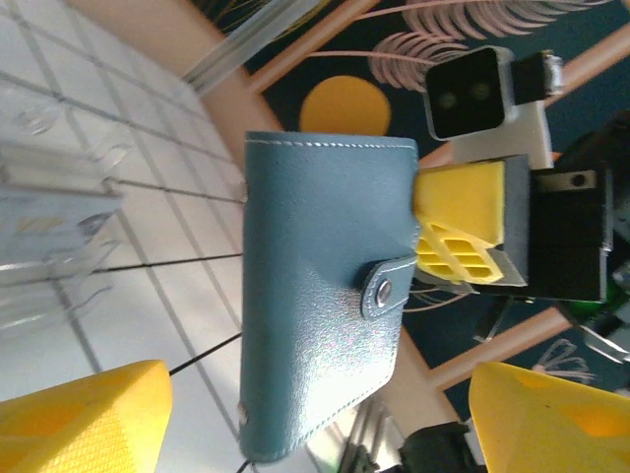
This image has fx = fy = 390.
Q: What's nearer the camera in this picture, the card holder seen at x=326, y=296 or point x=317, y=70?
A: In the comparison between the card holder seen at x=326, y=296 and point x=317, y=70, the closer to the camera is the card holder seen at x=326, y=296.
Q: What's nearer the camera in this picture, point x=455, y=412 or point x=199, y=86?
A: In the comparison between point x=455, y=412 and point x=199, y=86, the closer to the camera is point x=455, y=412.
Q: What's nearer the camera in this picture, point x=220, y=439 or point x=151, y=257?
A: In the comparison between point x=220, y=439 and point x=151, y=257, the closer to the camera is point x=220, y=439.
